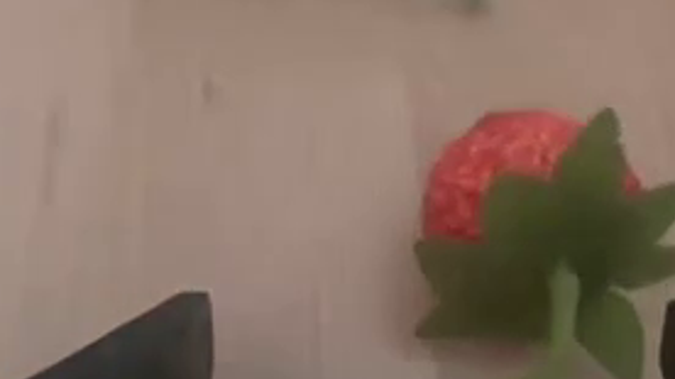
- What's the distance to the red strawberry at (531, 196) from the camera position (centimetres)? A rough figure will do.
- 10 cm
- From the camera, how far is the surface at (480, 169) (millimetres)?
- 115 mm
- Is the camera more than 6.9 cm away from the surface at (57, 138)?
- yes
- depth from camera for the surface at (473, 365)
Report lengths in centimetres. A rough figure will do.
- 12 cm
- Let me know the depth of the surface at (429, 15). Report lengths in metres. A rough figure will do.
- 0.15 m
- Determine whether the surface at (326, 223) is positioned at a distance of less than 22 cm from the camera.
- yes
